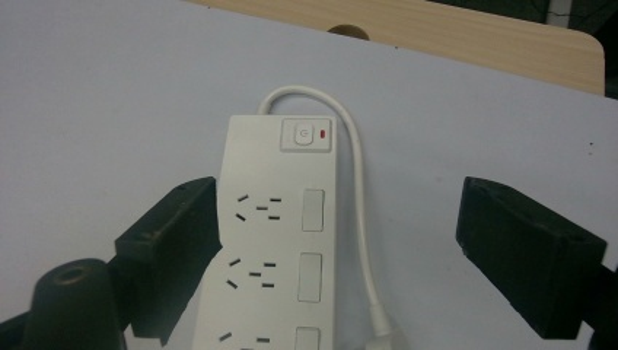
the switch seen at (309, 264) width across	1.5 centimetres
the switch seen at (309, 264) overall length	2.8 centimetres
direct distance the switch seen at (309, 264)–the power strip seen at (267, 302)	3.5 centimetres
